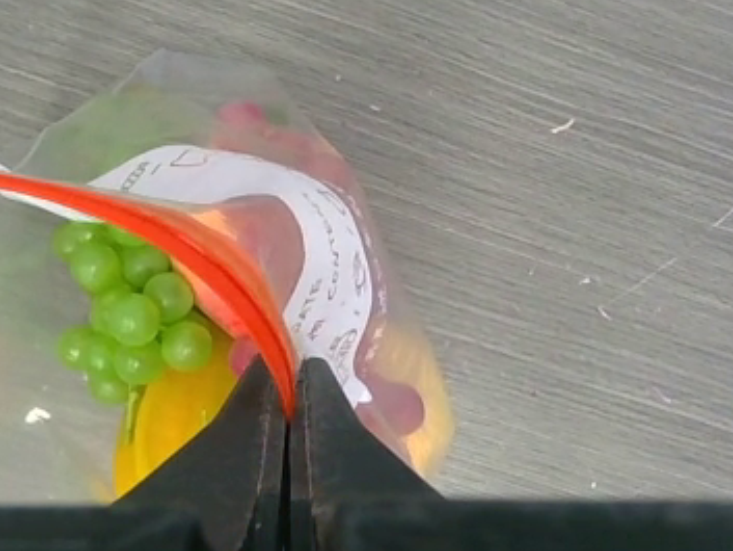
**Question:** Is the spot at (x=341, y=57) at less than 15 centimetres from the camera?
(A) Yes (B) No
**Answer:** B

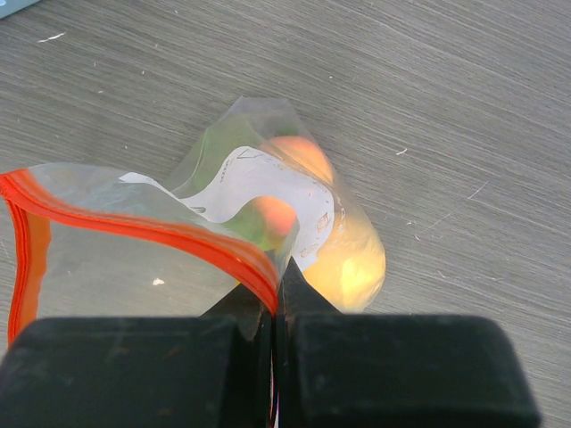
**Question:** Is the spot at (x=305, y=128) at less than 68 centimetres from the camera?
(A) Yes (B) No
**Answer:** A

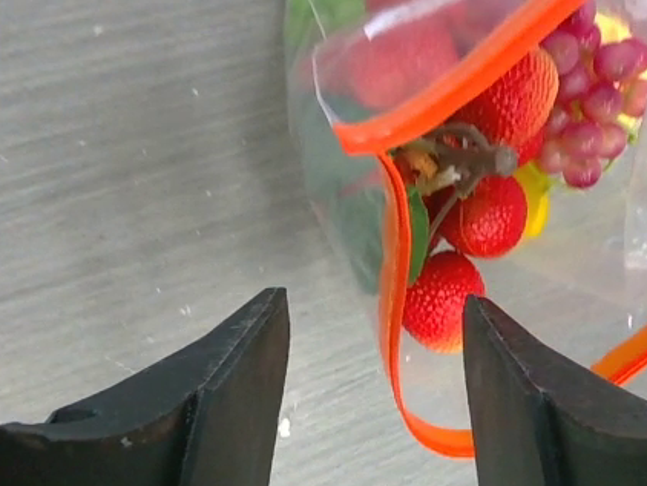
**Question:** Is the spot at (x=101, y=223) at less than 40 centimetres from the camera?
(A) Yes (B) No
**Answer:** A

